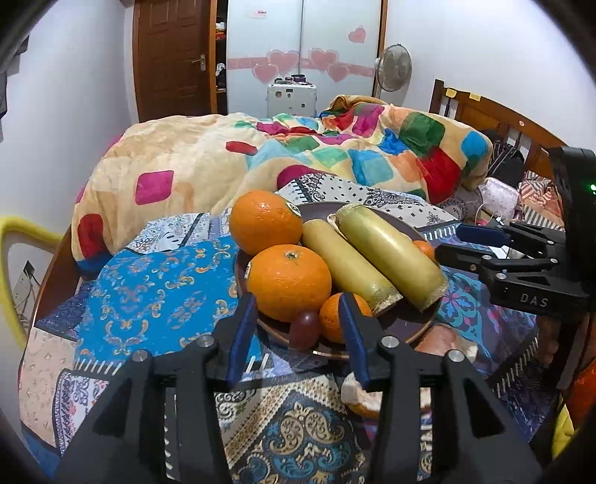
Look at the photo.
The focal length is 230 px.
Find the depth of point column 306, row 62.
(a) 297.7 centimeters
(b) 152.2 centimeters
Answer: b
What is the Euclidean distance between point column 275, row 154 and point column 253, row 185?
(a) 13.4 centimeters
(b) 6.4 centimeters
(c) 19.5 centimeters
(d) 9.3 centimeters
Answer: d
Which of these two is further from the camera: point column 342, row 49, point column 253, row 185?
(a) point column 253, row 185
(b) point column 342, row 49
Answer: b
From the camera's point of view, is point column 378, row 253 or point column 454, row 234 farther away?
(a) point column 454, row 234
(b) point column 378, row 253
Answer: a
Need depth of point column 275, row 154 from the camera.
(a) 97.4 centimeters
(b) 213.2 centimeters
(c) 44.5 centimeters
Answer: c
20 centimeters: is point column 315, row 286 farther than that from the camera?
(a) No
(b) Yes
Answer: a
